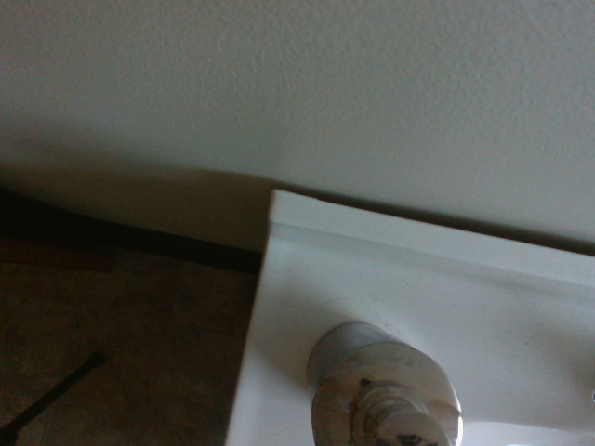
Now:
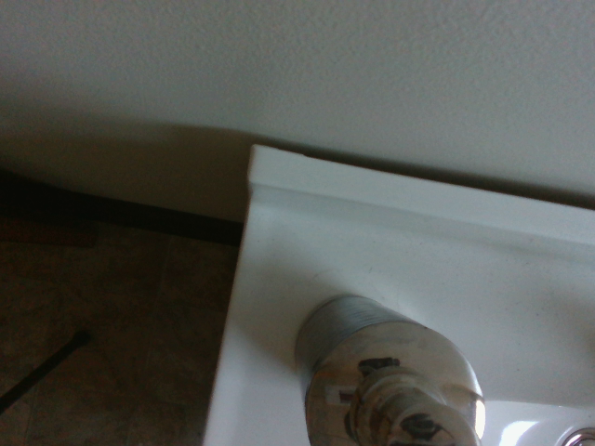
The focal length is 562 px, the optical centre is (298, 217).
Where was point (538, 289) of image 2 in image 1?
[527, 320]
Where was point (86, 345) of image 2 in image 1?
[101, 366]
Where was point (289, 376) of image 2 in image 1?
[301, 394]
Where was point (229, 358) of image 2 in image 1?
[247, 376]
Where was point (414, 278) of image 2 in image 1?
[414, 308]
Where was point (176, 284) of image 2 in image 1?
[189, 309]
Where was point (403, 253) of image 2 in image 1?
[405, 285]
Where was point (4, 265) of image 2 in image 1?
[24, 286]
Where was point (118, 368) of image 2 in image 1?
[131, 390]
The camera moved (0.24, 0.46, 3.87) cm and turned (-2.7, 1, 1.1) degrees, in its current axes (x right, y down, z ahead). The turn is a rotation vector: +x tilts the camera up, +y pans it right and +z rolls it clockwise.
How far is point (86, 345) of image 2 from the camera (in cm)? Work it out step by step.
Same point in image 1: (101, 366)
Lens distortion: small
With the camera's turn undone = (101, 366) rotated by (2.7, -1, -1.1) degrees = (95, 343)
Disparity in x = 95 - 86 = 9 px, too small to triangulate
Depth ~ 111.7 cm
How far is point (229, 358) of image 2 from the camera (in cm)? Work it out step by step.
Same point in image 1: (247, 376)
Lens distortion: small
With the camera's turn undone = (247, 376) rotated by (2.7, -1, -1.1) degrees = (241, 349)
Disparity in x = 241 - 229 = 12 px
Pixels from centre = 241 - 298 = -57 px
Depth = (focal length * move right - pixels from centre * move ahead) / disparity = (562 * 0.24 - (-57) * 3.87) / 12 = (134.88 - (-220.59)) / 12 = 355.47 / 12 = 29.6 cm
